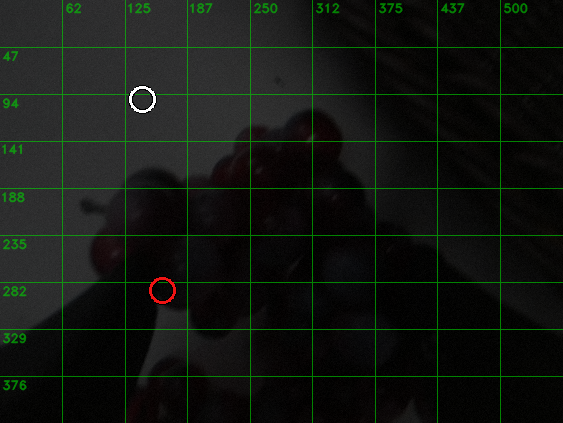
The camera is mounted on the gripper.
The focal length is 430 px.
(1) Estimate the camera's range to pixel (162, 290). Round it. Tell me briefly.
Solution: I'd estimate 0.12 m.
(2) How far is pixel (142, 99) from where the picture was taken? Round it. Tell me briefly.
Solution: 0.19 m.
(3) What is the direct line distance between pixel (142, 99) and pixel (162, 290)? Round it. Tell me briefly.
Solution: Around 0.10 m.
